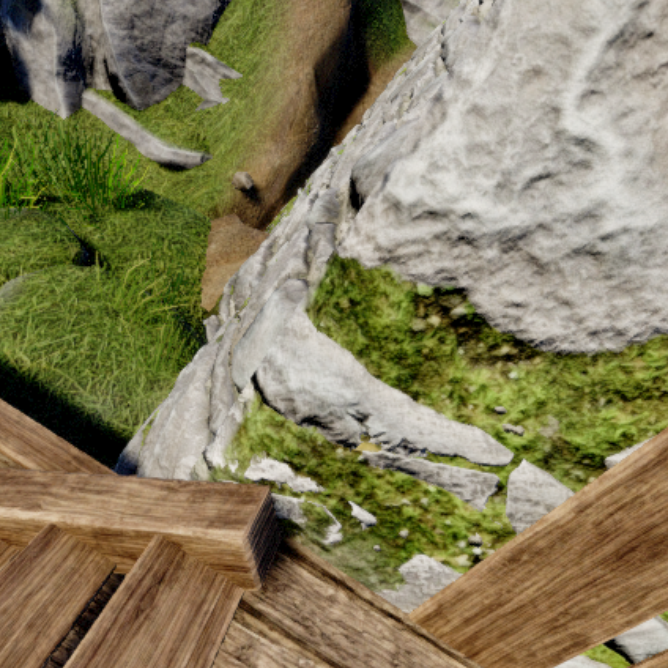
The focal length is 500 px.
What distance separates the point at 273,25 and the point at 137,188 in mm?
2483

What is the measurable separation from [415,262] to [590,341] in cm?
40

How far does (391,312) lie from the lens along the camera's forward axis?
3.73ft

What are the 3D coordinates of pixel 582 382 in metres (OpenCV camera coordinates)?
(0.54, 0.11, 1.10)

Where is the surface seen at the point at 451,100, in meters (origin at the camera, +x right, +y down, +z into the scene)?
(0.22, -0.45, 0.99)

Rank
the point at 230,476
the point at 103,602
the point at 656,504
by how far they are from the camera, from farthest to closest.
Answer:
the point at 103,602, the point at 230,476, the point at 656,504

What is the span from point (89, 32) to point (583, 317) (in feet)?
21.2

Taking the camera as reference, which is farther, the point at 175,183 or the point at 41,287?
the point at 175,183

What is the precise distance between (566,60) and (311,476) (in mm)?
1114

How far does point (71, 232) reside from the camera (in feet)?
12.6

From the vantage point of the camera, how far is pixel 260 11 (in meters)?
5.63

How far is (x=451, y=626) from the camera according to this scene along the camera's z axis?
1.52 meters

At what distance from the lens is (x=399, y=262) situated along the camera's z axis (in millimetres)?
1094

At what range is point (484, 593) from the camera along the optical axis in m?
1.43

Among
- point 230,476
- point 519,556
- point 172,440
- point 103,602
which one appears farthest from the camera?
point 172,440

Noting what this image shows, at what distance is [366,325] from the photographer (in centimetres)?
117

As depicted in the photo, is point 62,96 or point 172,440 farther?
point 62,96

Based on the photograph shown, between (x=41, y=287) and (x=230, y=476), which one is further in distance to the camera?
(x=41, y=287)

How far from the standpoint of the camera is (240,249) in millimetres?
4579

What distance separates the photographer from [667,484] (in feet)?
3.77

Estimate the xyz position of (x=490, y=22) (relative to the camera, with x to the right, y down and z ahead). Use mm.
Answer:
(284, -566, 937)

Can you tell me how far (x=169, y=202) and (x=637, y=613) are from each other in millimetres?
4676

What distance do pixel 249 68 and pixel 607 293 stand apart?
18.7ft
